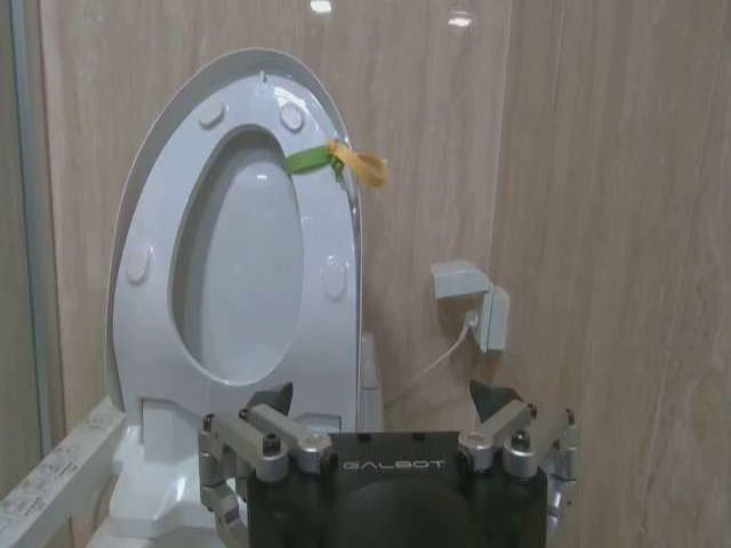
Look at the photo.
What's the camera depth reading for the surface at (x=581, y=325)?
A. 54.1 centimeters
B. 85.1 centimeters
C. 21.9 centimeters
D. 34.4 centimeters
Answer:
A. 54.1 centimeters
Need depth of the surface at (x=55, y=62) from the camera.
A. 86.5 centimeters
B. 45.2 centimeters
Answer:
A. 86.5 centimeters
What's the depth to the surface at (x=161, y=209)?
A. 98.3 centimeters
B. 56.1 centimeters
Answer:
B. 56.1 centimeters
How far is it from the surface at (x=224, y=208) over to the surface at (x=55, y=62)?
A. 208.7 centimeters
B. 116.0 centimeters
C. 64.5 centimeters
Answer:
C. 64.5 centimeters
what is distance of the surface at (x=71, y=219) to the camera
A. 49.3 centimeters
B. 14.9 centimeters
C. 89.7 centimeters
D. 27.1 centimeters
Answer:
C. 89.7 centimeters
Distance of the surface at (x=224, y=208) from the lens?
A. 42.4 centimeters
B. 60.9 centimeters
Answer:
B. 60.9 centimeters
Is it the case that the surface at (x=223, y=32) lies farther from the camera than the surface at (x=356, y=311)?
A. No
B. Yes
Answer:
B. Yes
Judging from the image, how far is the surface at (x=71, y=219) from the surface at (x=356, y=311)?
A. 83.2 centimeters
B. 135.5 centimeters
Answer:
A. 83.2 centimeters
